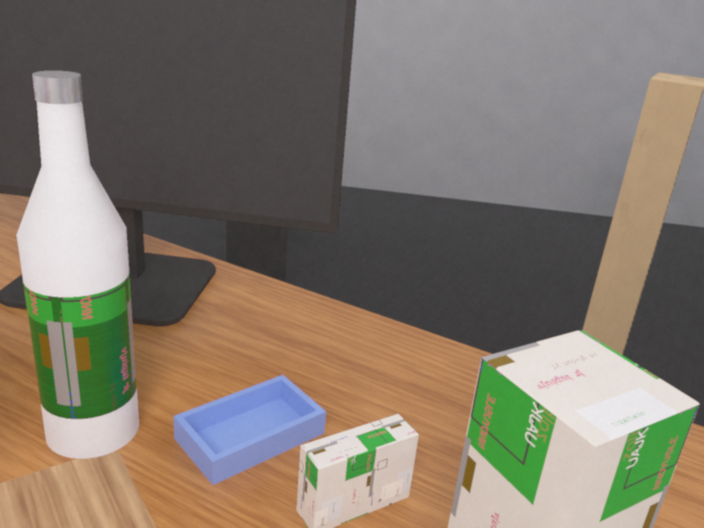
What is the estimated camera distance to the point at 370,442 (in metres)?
0.481

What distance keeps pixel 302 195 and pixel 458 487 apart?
452 millimetres

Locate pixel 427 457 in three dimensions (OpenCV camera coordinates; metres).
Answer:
(0.066, 0.170, 0.567)

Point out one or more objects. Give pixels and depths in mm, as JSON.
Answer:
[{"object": "bottle", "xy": [77, 286], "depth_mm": 466}, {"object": "box", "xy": [355, 472], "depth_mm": 473}, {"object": "tray", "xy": [245, 424], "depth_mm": 581}, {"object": "monitor", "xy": [187, 118], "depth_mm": 704}]

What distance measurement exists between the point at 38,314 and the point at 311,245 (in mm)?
2487

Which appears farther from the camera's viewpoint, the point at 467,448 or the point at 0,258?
the point at 0,258

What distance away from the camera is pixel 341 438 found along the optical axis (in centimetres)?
48.1

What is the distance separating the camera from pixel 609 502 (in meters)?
0.276

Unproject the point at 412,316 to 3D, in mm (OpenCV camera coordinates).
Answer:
(228, 198, 2434)

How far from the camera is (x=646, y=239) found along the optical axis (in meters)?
1.734

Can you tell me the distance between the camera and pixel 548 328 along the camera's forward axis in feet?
7.993

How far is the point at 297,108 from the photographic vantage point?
0.687 m

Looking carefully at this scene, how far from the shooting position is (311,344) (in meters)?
0.719

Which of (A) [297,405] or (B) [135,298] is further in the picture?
(B) [135,298]

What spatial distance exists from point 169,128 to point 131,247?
166 mm

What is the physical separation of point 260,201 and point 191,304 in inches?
5.93

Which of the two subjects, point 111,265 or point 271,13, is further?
point 271,13

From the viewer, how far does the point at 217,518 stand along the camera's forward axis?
0.485 metres
